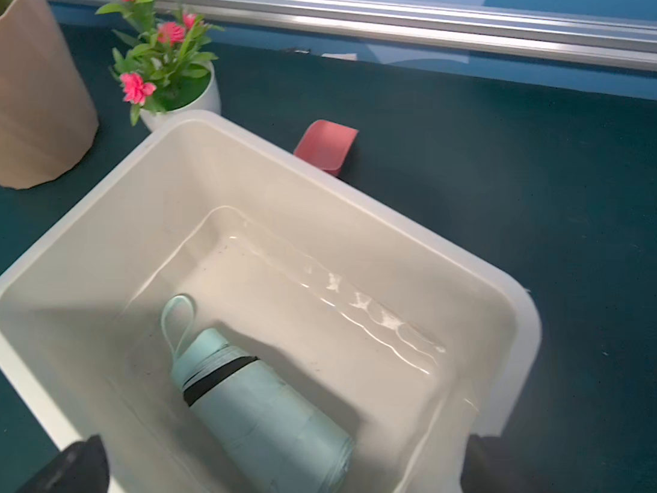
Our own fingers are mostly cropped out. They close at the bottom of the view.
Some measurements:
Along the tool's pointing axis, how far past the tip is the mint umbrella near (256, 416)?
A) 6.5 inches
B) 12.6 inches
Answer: A) 6.5 inches
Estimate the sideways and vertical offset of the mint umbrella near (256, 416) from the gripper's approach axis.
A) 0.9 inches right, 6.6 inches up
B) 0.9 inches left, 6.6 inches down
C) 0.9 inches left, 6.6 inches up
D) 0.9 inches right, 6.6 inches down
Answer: B) 0.9 inches left, 6.6 inches down
